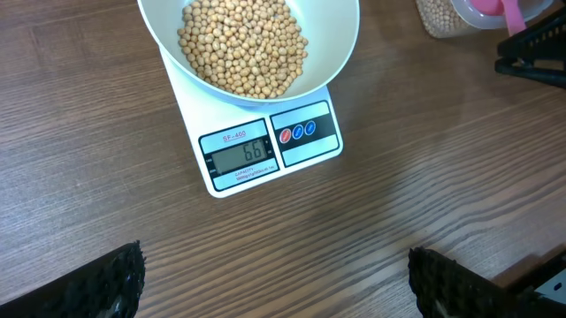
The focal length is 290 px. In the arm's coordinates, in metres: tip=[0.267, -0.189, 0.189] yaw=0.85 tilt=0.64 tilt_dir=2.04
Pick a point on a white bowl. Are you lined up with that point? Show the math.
White bowl: at (327, 17)
Spot straight below the gripper: (229, 217)
Error right in the image ≈ 0.077 m
Error up in the image ≈ 0.188 m
Image right, in the arm's axes = (cos(yaw), sin(yaw)) = (cos(0.85), sin(0.85)) = (0.660, 0.751)
Image up, in the arm's axes = (-sin(yaw), cos(yaw)) = (-0.751, 0.660)
Move = error right × image right + error up × image up = 0.077 × (0.660, 0.751) + 0.188 × (-0.751, 0.660) = (-0.090, 0.182) m
Target = tip + move = (0.267, -0.189) + (-0.090, 0.182) = (0.177, -0.007) m
Length of the move = √((-0.090)² + 0.182²) = 0.203 m
Lined up (within 0.02 m)? 0.203 ≥ 0.02, so no
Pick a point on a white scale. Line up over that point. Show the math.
White scale: at (256, 142)
Spot straight below the gripper: (229, 217)
Error right in the image ≈ 0.023 m
Error up in the image ≈ 0.075 m
Image right, in the arm's axes = (cos(yaw), sin(yaw)) = (cos(0.85), sin(0.85)) = (0.660, 0.751)
Image up, in the arm's axes = (-sin(yaw), cos(yaw)) = (-0.751, 0.660)
Move = error right × image right + error up × image up = 0.023 × (0.660, 0.751) + 0.075 × (-0.751, 0.660) = (-0.041, 0.067) m
Target = tip + move = (0.267, -0.189) + (-0.041, 0.067) = (0.226, -0.122) m
Length of the move = √((-0.041)² + 0.067²) = 0.079 m
Already lined up (within 0.02 m)? 0.079 ≥ 0.02, so no
